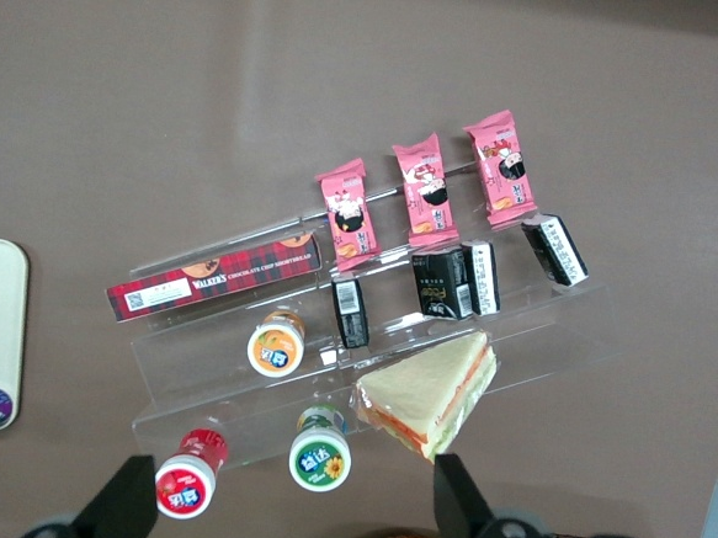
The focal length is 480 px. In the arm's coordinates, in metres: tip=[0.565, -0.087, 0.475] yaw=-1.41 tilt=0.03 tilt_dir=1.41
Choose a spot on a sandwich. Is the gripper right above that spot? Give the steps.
Sandwich: pixel (420, 397)
Where the gripper would land: (333, 295)
Gap right in the image ≈ 0.079 m
Gap up in the image ≈ -0.068 m
Image right, in the arm's axes = (cos(yaw), sin(yaw)) = (cos(-1.41), sin(-1.41)) = (0.160, -0.987)
Image up, in the arm's axes = (-sin(yaw), cos(yaw)) = (0.987, 0.160)
Move = gap right × image right + gap up × image up = 0.079 × (0.160, -0.987) + (-0.068) × (0.987, 0.160) = (-0.054, -0.089) m
Goal = tip + move = (0.565, -0.087) + (-0.054, -0.089) = (0.511, -0.176) m
Distance to move = √((-0.054)² + (-0.089)²) = 0.104 m
Lined up (within 0.02 m)? 0.104 ≥ 0.02, so no
